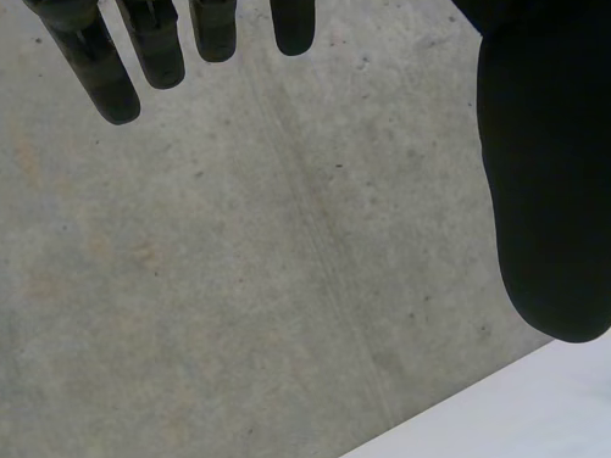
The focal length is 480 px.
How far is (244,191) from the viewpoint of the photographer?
28.97 inches

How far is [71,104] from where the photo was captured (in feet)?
2.251

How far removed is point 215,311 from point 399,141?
40.4 centimetres

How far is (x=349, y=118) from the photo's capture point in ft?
2.557

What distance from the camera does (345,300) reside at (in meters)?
0.763

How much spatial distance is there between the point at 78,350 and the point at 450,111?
696 mm

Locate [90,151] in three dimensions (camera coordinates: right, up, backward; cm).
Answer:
(-30.7, 11.1, -68.9)

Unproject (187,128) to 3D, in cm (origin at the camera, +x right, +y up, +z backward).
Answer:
(-17.7, 15.1, -72.1)

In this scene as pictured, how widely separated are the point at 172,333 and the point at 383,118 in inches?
18.71

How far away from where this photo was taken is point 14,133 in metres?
0.668

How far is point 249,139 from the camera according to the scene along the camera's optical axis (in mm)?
742

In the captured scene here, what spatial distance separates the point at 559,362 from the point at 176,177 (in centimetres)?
67.5

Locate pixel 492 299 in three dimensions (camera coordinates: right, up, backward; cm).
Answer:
(32.3, -12.1, -82.1)

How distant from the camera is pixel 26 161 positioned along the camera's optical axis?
0.670 m

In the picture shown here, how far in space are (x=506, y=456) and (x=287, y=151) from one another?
522 mm

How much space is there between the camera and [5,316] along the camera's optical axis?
65.4cm

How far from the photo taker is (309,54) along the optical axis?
0.769m
